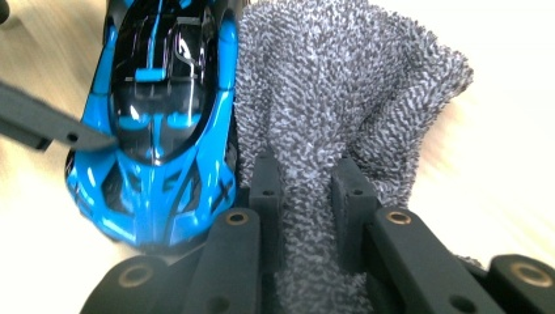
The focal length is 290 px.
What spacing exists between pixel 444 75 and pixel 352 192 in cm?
4.9

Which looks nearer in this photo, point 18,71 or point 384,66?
point 384,66

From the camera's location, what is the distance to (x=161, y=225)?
10.4 centimetres

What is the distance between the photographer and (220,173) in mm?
102

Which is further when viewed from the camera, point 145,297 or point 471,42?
point 471,42

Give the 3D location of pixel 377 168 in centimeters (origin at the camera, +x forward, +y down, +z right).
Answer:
(9.0, 0.4, 3.2)

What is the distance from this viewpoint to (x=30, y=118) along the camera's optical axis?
8.3 cm

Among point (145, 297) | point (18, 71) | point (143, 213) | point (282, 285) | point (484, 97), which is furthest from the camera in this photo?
point (18, 71)

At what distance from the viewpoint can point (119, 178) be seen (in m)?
0.108

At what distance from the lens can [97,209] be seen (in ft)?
0.340

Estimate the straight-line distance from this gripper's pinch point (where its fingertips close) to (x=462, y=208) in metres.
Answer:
0.071

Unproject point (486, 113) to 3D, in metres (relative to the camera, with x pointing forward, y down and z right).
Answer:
(0.131, -0.020, 0.097)

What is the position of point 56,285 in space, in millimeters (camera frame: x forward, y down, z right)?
(119, 55, -93)

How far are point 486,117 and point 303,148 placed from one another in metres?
0.102

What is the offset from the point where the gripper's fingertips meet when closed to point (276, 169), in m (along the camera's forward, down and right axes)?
(-0.032, -0.003, -0.009)

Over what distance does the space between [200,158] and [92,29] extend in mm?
121

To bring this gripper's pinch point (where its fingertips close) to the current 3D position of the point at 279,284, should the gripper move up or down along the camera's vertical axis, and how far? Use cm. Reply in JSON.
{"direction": "down", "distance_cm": 2.7}

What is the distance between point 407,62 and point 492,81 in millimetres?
78

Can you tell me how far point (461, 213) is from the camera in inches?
4.63

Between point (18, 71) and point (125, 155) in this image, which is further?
point (18, 71)

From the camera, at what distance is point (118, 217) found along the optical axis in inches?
4.11

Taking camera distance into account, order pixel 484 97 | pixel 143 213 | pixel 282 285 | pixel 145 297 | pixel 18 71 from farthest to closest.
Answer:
pixel 18 71 → pixel 484 97 → pixel 143 213 → pixel 282 285 → pixel 145 297

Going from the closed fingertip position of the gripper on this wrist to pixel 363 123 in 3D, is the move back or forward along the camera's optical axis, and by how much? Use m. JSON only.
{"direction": "back", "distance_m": 0.022}

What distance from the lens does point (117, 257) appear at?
0.121 meters

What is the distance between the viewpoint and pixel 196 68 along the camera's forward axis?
0.113 meters

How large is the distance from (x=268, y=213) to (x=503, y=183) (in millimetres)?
111

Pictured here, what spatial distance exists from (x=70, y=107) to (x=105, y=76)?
4.4 centimetres
